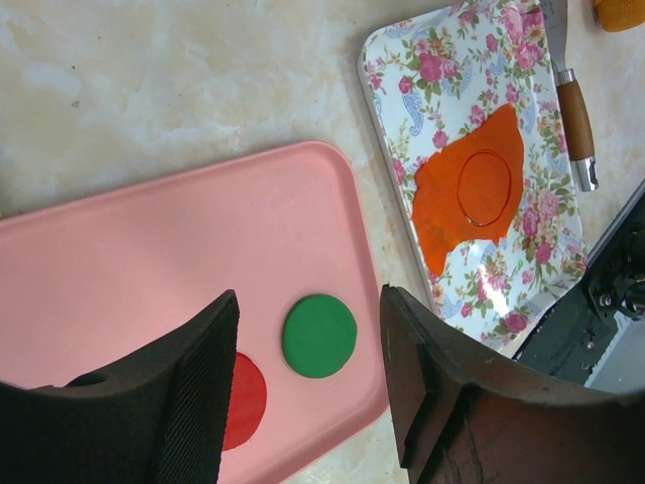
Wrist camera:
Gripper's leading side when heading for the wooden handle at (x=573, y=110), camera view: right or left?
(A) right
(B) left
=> (A)
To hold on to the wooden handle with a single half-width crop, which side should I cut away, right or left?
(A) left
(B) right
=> (A)
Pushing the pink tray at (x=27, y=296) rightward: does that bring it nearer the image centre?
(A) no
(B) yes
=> (B)
